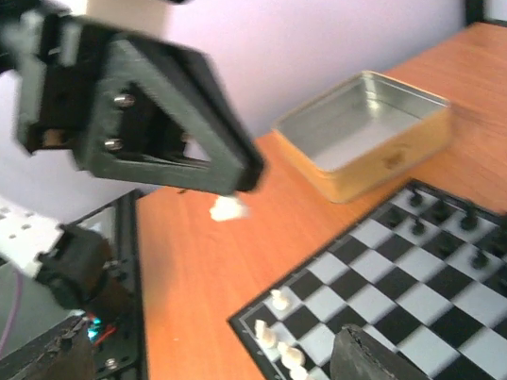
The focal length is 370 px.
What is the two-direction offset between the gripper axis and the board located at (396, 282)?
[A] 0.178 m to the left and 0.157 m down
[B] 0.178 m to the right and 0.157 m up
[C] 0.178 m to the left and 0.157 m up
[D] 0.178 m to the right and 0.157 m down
D
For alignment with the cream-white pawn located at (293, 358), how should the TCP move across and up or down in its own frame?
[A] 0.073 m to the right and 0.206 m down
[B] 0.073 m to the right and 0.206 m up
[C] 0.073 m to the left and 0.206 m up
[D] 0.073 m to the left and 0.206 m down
A
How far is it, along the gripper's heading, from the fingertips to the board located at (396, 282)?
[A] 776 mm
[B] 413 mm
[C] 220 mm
C
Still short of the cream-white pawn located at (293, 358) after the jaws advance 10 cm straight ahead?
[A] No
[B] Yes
B
